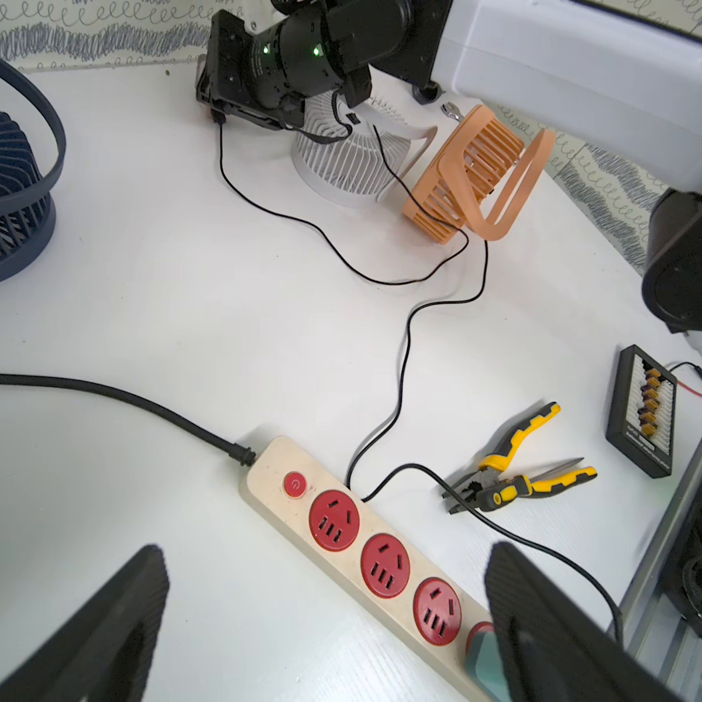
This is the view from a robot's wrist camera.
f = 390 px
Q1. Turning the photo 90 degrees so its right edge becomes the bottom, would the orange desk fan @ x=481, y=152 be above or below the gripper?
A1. below

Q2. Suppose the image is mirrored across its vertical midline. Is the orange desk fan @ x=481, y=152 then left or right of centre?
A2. left

